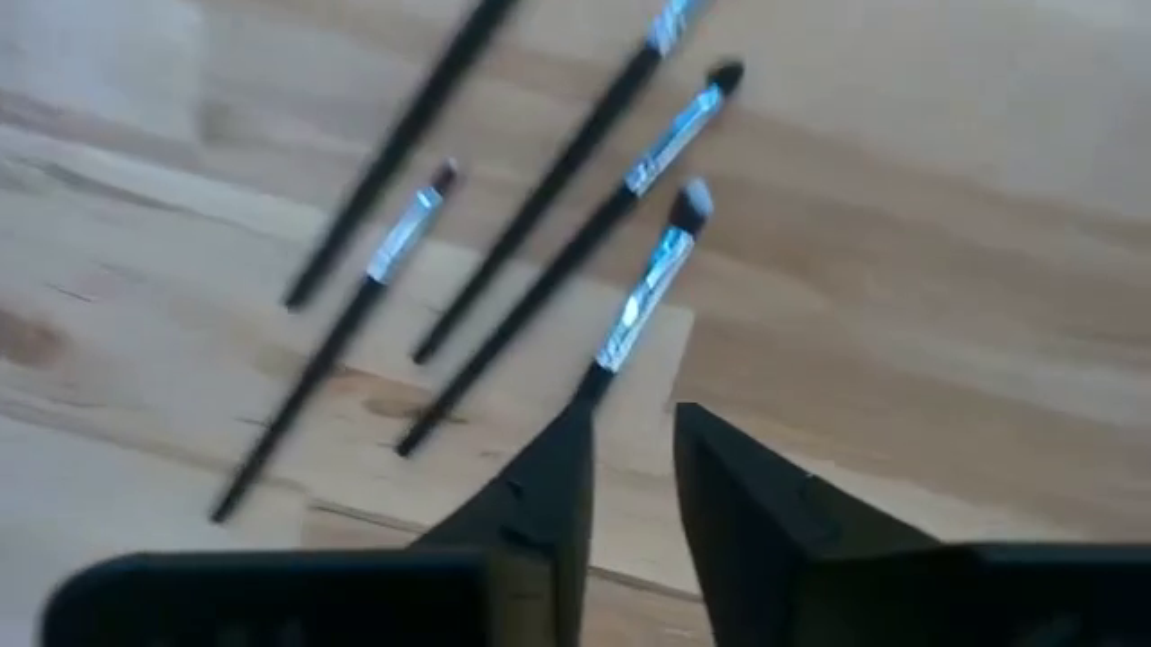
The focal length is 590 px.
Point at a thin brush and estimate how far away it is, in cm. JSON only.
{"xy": [725, 78], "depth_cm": 13.8}
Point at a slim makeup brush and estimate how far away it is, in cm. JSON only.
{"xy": [409, 230], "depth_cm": 15.7}
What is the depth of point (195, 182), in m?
0.16
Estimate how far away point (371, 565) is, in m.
0.03
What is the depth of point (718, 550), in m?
0.08
